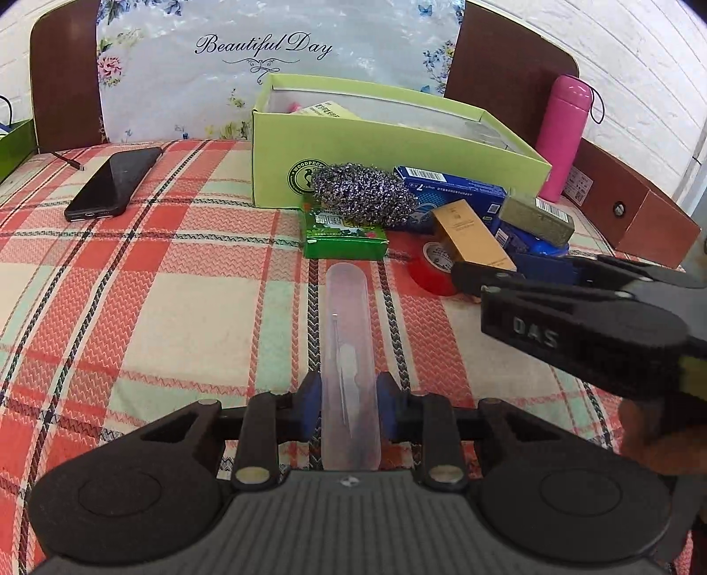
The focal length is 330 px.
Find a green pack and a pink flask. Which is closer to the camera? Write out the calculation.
Green pack: at (330, 236), depth ≈ 22.9 cm
Pink flask: at (570, 100), depth ≈ 31.2 cm
Comparison: 22.9 < 31.2
Closer to the camera: green pack
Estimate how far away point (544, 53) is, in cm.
30.6
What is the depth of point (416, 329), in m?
0.21
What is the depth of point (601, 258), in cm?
15.9
